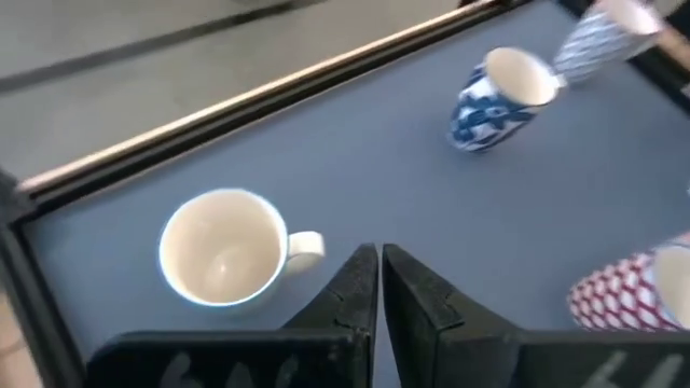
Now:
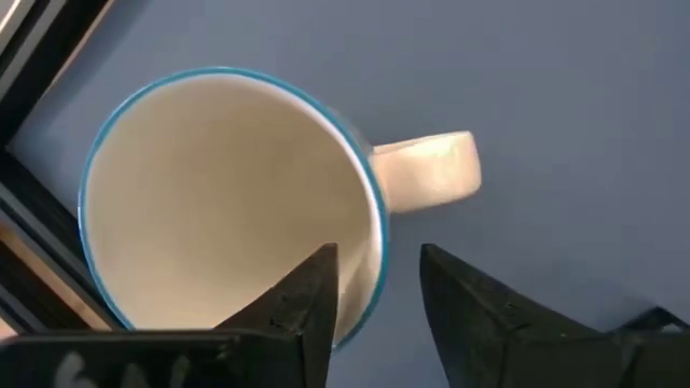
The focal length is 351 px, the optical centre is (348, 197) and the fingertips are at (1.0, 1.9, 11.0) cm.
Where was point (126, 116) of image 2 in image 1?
[185, 208]
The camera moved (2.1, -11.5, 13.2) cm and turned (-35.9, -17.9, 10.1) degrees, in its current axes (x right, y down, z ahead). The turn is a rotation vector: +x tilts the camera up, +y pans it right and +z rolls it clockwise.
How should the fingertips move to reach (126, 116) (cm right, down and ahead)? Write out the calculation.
In image 1: (185, 208)
Lens distortion: small
With the camera's turn undone = (185, 208) rotated by (35.9, 17.9, -10.1) degrees = (275, -6)
Shift in x = 275 - 126 = 149 px
Pixels from centre = 275 - 348 = -73 px
Depth = (focal length × move right - pixels from centre × move ahead) / shift = (351 × 2.1 - (-73) × 13.2) / 149 = (737.1 - (-963.6)) / 149 = 1700.7 / 149 = 11.4 cm
Right of the camera = (x - centre x) × depth / focal length = (126 - 348) × 11.4 / 351 = -7.2 cm
Down from the camera = (y - centre y) × depth / focal length = (116 - 197) × 11.4 / 351 = -2.6 cm
Offset = (right, down, depth) - fingertips = (-7.2, -2.6, 11.4) - (1.0, 1.9, 11.0) = (-8.2, -4.5, 0.4) cm
Would closing now pinch that exact spot? no
